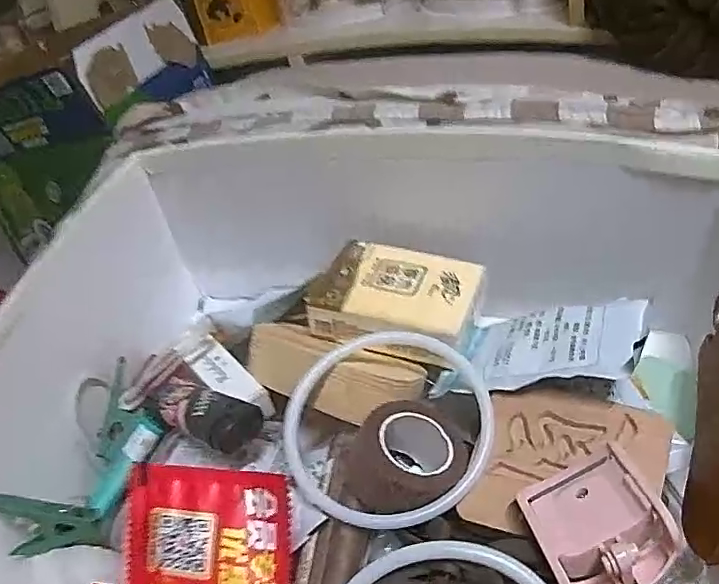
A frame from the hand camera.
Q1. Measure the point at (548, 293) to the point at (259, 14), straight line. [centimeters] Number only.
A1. 66.1

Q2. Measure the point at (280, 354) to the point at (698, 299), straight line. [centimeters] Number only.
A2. 20.5

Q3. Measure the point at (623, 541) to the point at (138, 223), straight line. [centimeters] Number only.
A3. 28.6

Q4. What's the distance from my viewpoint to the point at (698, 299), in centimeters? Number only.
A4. 27.5

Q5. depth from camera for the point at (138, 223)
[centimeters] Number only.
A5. 32.9

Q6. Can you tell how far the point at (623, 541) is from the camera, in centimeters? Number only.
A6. 16.8

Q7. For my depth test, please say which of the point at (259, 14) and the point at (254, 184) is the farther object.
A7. point at (259, 14)

